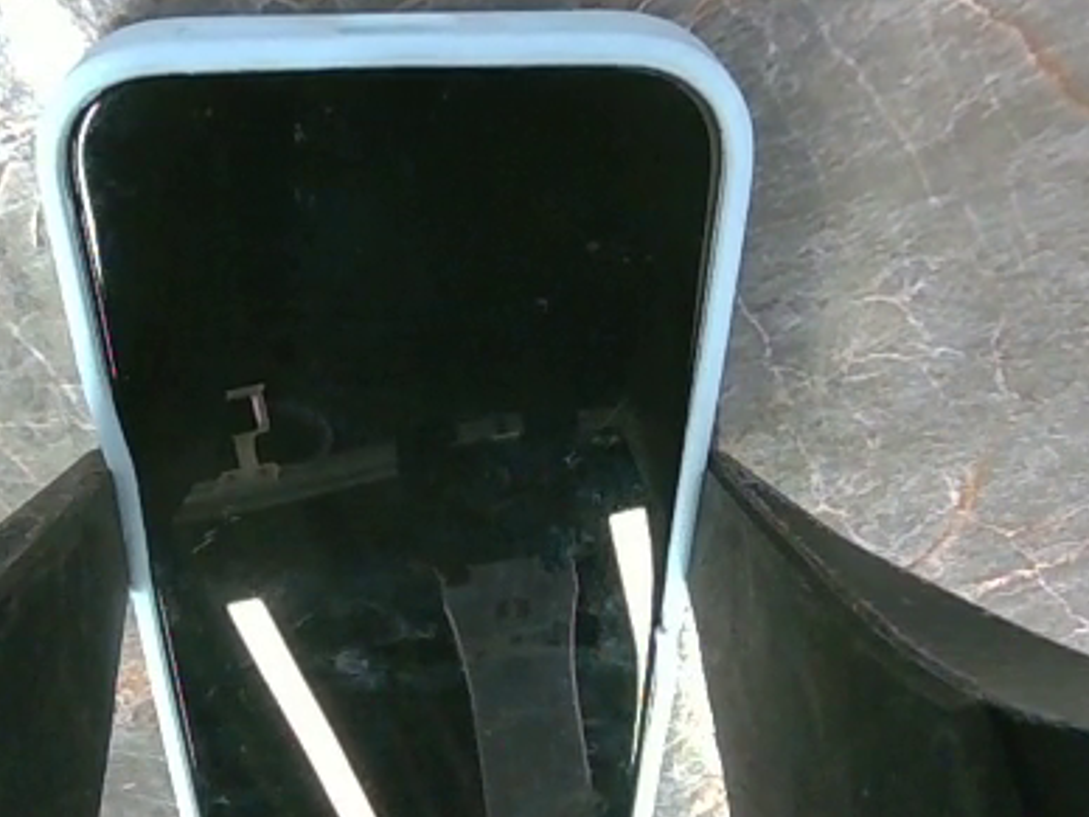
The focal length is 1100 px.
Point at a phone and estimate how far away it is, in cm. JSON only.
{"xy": [397, 268], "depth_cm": 12.2}
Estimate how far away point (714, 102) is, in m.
0.113
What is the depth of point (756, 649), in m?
0.115
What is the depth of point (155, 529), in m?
0.140
